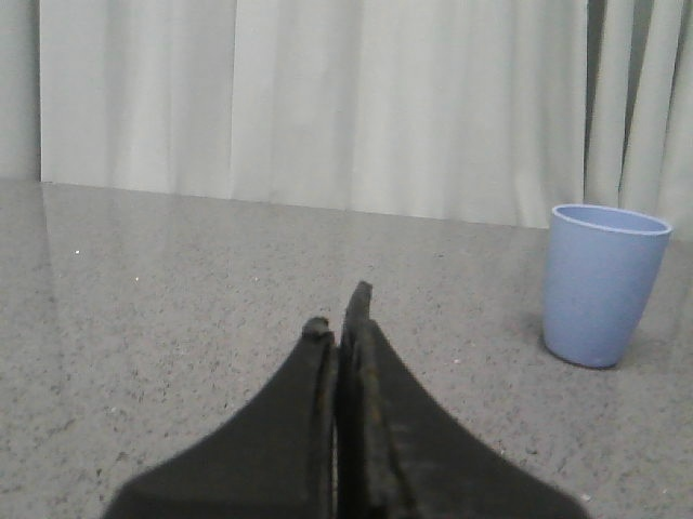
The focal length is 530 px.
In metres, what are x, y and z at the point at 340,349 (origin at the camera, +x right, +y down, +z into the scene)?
(-0.002, 0.026, 0.120)

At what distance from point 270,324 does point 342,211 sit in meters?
0.398

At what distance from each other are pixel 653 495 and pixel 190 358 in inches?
10.96

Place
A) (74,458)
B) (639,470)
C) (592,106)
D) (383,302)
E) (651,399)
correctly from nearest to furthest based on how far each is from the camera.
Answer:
(74,458)
(639,470)
(651,399)
(383,302)
(592,106)

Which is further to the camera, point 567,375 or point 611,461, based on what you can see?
point 567,375

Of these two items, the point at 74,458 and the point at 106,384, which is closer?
the point at 74,458

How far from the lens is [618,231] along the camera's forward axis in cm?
34.6

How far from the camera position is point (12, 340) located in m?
0.365

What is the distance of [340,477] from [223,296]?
15.00 inches

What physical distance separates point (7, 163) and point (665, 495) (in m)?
0.895

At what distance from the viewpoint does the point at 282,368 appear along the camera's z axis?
0.097m

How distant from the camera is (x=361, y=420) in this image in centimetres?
8.3

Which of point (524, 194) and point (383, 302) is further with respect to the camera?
point (524, 194)

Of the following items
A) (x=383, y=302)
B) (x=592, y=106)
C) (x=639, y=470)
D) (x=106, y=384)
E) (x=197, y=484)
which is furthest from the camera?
(x=592, y=106)

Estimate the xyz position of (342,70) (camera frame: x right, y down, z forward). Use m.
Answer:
(-0.007, -0.230, 0.742)

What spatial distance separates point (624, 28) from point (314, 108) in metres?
0.422

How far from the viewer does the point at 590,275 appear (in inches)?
14.27

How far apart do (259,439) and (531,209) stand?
30.33 inches

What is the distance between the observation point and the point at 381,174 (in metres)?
0.782

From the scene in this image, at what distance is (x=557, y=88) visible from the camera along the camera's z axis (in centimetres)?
72.6

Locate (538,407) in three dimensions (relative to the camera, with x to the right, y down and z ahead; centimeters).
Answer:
(12.0, 10.8, 33.5)

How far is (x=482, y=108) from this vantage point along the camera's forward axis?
2.442 ft

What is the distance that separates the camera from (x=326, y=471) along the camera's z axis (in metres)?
0.072
